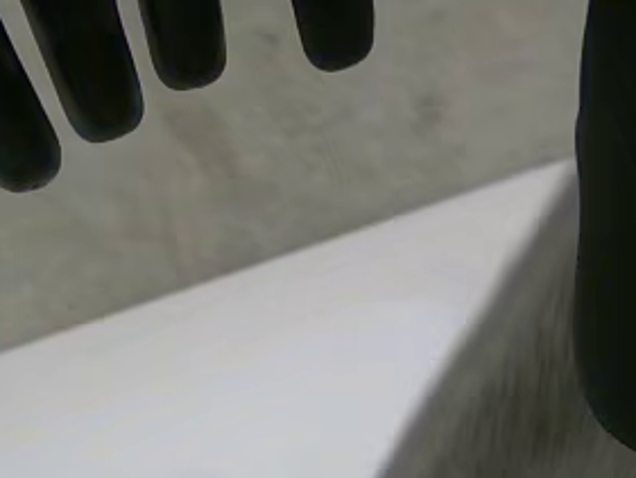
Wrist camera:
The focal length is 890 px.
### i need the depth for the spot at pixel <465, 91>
72.1 centimetres

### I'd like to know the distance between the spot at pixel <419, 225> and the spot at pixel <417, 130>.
7.5 centimetres

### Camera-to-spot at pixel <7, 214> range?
61.2 centimetres

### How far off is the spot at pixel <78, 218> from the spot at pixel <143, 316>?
8.5 centimetres

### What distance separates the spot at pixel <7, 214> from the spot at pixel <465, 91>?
36.2 centimetres

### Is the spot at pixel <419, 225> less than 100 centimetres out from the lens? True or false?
True

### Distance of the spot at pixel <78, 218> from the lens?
62.8 centimetres

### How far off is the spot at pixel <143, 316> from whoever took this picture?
65.2 centimetres

